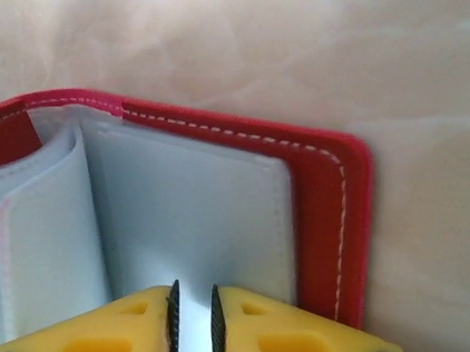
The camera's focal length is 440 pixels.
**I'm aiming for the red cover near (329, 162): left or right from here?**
Right, judging by the image.

